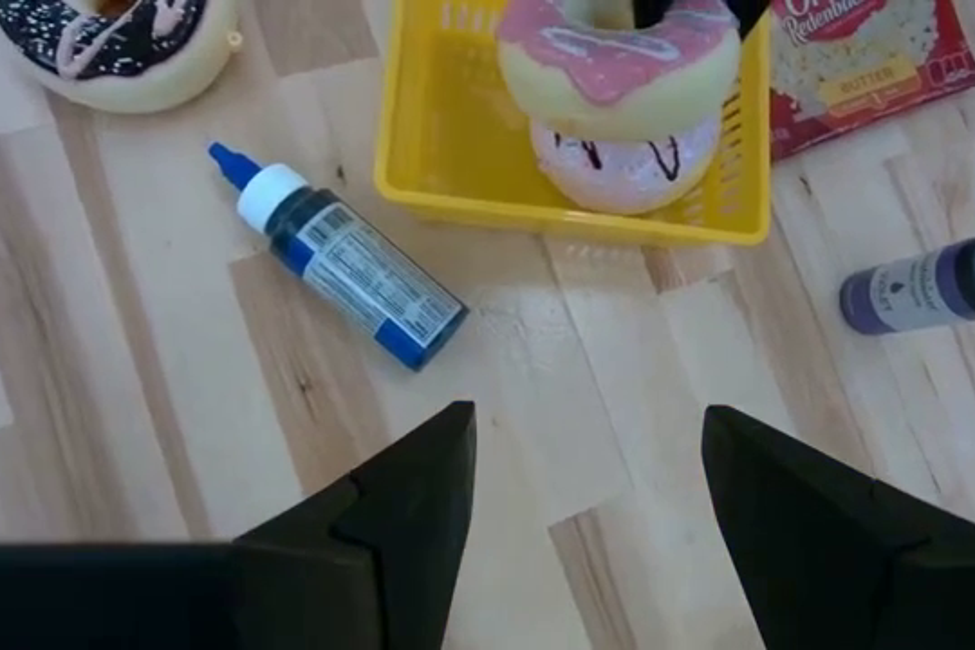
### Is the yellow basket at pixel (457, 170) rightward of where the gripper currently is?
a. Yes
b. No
b

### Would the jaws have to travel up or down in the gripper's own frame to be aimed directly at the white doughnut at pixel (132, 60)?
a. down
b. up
b

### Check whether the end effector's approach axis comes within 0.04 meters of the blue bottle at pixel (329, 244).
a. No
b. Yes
a

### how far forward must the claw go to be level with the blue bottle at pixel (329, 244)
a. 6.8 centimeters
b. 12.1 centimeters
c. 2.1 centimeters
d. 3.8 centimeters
b

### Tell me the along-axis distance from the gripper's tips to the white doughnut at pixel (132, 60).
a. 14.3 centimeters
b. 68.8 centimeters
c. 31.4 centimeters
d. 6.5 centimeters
a

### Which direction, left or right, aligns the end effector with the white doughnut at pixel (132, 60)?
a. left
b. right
a

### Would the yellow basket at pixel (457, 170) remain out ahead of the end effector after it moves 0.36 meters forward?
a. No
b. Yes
a

